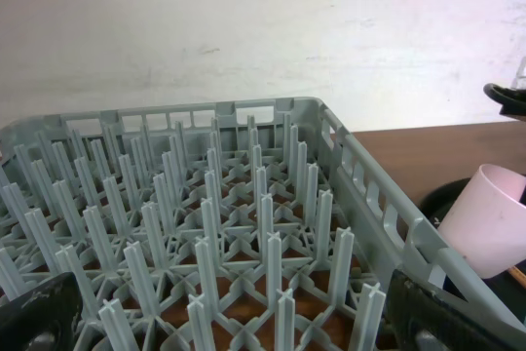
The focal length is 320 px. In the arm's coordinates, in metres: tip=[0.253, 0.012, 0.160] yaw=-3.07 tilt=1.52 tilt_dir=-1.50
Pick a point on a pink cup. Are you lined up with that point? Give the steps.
Pink cup: pixel (494, 229)
Spot straight below the gripper: below the picture
Offset right in the picture: about 0.203 m
Offset up in the picture: about 0.132 m
Picture right, in the arm's axes = (cos(yaw), sin(yaw)) = (cos(-3.07), sin(-3.07)) = (-0.997, -0.072)
Picture up, in the arm's axes = (-sin(yaw), cos(yaw)) = (0.072, -0.997)
Move = offset right * picture right + offset up * picture up = 0.203 * (-0.997, -0.072) + 0.132 * (0.072, -0.997) = (-0.193, -0.146) m
Goal = tip + move = (0.253, 0.012) + (-0.193, -0.146) = (0.060, -0.134) m
Length of the move = sqrt((-0.193)^2 + (-0.146)^2) = 0.242 m
Lined up (within 0.02 m)? 0.242 >= 0.02, so no
